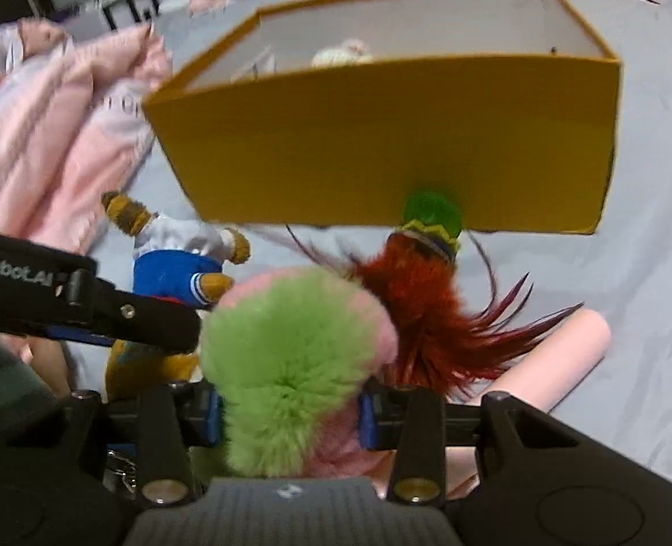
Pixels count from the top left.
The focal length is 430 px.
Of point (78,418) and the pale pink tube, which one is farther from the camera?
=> The pale pink tube.
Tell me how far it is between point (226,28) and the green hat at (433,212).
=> 80.4cm.
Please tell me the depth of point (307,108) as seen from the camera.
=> 24.0cm.
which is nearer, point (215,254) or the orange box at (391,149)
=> Point (215,254).
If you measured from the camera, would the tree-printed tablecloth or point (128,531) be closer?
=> This image doesn't seem to have a tree-printed tablecloth in it.
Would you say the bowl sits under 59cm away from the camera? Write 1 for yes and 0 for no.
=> I can't see the bowl here.
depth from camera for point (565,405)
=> 18.5cm.
